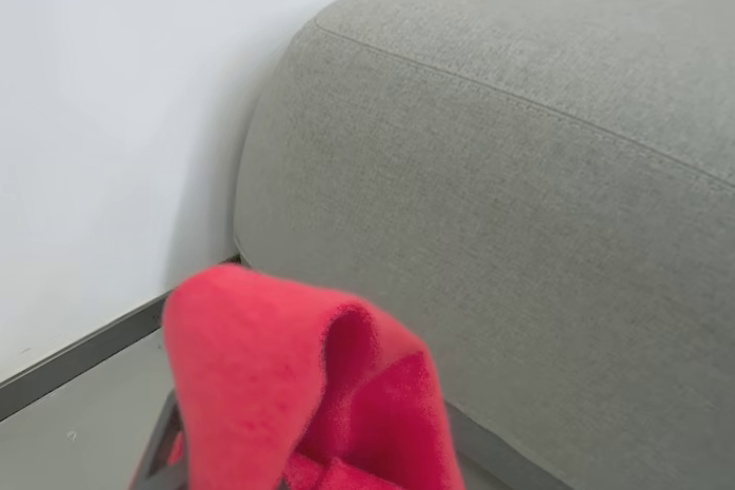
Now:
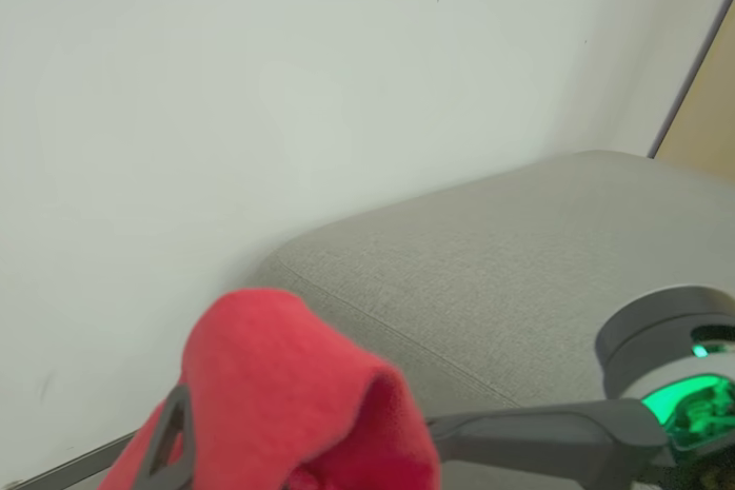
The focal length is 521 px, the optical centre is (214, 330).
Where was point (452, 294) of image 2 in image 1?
[626, 47]
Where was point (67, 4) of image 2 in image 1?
out of view
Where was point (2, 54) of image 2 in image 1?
out of view
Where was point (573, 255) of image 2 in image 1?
out of view
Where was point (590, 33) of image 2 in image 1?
out of view
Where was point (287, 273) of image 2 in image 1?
[339, 47]
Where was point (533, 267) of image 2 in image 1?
[716, 16]
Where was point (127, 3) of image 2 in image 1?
out of view
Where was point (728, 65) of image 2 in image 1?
out of view
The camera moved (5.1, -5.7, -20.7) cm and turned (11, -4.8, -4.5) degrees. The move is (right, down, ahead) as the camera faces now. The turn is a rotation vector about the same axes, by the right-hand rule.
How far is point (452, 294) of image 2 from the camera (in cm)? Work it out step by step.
Match in image 1: (626, 47)
Lens distortion: too large to triangulate
Estimated depth ≈ 51.0 cm
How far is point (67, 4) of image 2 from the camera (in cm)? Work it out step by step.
Match in image 1: out of view, so can't triangulate
Estimated depth ≈ 42.0 cm
